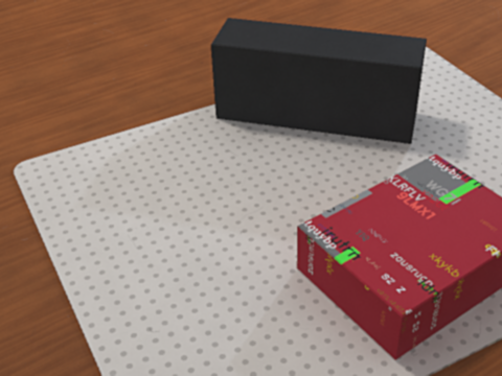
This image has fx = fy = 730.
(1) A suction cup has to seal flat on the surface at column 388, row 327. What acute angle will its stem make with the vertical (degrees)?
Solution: 90
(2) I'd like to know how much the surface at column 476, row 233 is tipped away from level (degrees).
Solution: 0
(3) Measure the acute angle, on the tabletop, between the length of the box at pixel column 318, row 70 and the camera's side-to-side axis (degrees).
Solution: 15
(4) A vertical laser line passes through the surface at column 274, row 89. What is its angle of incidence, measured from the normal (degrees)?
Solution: 90
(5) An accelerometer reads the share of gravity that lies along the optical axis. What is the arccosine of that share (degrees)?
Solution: 50
